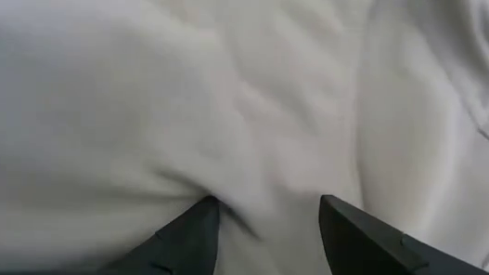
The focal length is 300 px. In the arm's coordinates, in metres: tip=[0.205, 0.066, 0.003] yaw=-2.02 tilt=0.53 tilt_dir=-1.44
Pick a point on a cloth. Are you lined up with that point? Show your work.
Cloth: at (266, 211)
Where the gripper would land: (265, 209)
Offset right in the image: about 0.000 m
Offset up in the image: about -0.001 m
Image right, in the arm's axes = (cos(yaw), sin(yaw)) = (cos(-2.02), sin(-2.02)) = (-0.434, -0.901)
Image up, in the arm's axes = (-sin(yaw), cos(yaw)) = (0.901, -0.434)
Move = offset right * image right + offset up * image up = 0.000 * (-0.434, -0.901) + (-0.001) * (0.901, -0.434) = (-0.001, 0.000) m
Target = tip + move = (0.205, 0.066) + (-0.001, 0.000) = (0.204, 0.066) m
Distance to move = sqrt((-0.001)^2 + 0.000^2) = 0.001 m
Lined up (within 0.02 m)? 0.001 < 0.02, so yes
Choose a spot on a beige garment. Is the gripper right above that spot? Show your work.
Beige garment: at (263, 189)
Where the gripper would land: (265, 209)
Offset right in the image: about -0.001 m
Offset up in the image: about 0.007 m
Image right, in the arm's axes = (cos(yaw), sin(yaw)) = (cos(-2.02), sin(-2.02)) = (-0.434, -0.901)
Image up, in the arm's axes = (-sin(yaw), cos(yaw)) = (0.901, -0.434)
Move = offset right * image right + offset up * image up = -0.001 * (-0.434, -0.901) + 0.007 * (0.901, -0.434) = (0.007, -0.002) m
Target = tip + move = (0.205, 0.066) + (0.007, -0.002) = (0.212, 0.064) m
Distance to move = sqrt(0.007^2 + (-0.002)^2) = 0.007 m
Lined up (within 0.02 m)? 0.007 < 0.02, so yes
